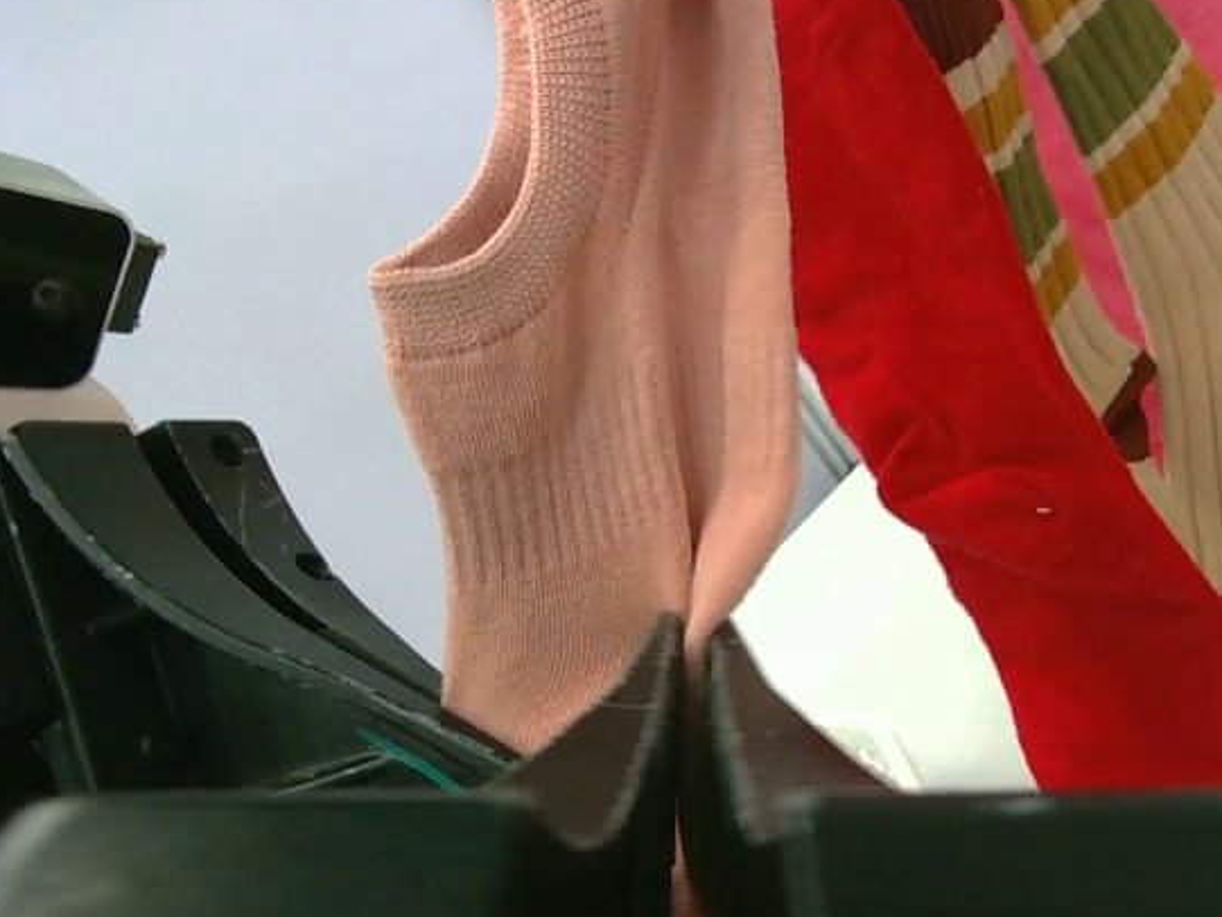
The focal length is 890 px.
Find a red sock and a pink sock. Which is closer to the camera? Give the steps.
Red sock: at (1044, 507), depth: about 20.8 cm
Pink sock: at (592, 337), depth: about 13.9 cm
Comparison: 13.9 < 20.8
Answer: pink sock
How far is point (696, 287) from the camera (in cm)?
13.7
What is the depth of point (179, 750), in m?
0.162
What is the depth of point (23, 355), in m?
0.179
